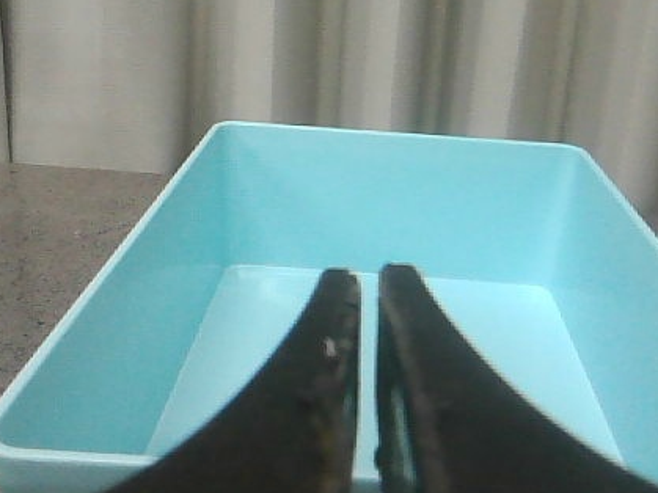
Determine the axial distance between the fingertips and the blue box @ (534, 256).
A) 36 centimetres
B) 17 centimetres
C) 77 centimetres
=> A
For alignment with the blue box @ (534, 256), what lateral step should the arm take?
A) 12 centimetres to the right
B) 12 centimetres to the left
=> A
